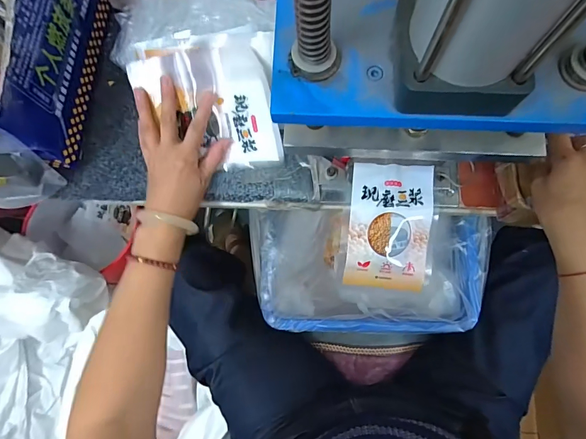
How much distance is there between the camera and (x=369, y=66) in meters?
0.233

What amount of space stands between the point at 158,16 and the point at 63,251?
0.705 m

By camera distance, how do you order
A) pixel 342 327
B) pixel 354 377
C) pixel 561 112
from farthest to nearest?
pixel 354 377
pixel 342 327
pixel 561 112

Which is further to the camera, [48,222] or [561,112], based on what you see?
[48,222]

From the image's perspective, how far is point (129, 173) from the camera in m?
0.482

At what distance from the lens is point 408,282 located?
0.399m

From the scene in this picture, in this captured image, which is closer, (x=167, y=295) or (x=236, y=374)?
(x=167, y=295)

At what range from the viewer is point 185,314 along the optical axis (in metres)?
0.614

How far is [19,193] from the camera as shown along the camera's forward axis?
1.455ft

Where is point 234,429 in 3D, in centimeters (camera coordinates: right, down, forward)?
(-9.0, 33.2, 56.5)

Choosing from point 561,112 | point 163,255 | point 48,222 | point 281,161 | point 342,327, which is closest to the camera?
point 561,112

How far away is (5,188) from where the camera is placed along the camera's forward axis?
441 mm

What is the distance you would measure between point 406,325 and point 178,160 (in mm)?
414

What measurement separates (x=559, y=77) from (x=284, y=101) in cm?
18.6

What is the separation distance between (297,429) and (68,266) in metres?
0.549

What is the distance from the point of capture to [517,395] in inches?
19.86

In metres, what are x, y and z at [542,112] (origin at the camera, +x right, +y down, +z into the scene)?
(0.165, -0.071, 0.219)

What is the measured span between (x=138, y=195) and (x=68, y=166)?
89mm

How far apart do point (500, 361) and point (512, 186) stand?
302mm

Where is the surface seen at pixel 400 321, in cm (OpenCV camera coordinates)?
(17.4, 16.4, 55.4)

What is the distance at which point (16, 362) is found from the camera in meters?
0.990

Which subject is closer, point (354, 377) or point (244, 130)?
point (244, 130)

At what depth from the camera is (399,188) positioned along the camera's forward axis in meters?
0.393
